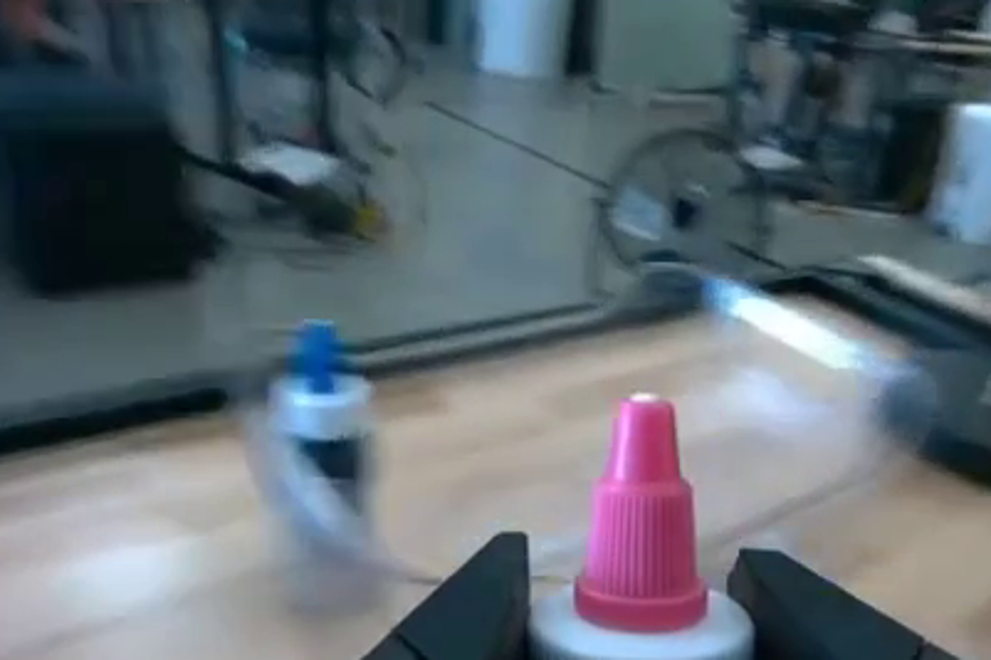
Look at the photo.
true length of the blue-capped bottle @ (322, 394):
5.4 centimeters
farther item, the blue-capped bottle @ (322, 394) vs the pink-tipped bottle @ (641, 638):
The blue-capped bottle
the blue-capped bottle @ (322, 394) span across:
3.4 centimeters
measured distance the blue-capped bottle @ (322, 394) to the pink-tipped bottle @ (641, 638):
21.9 centimeters
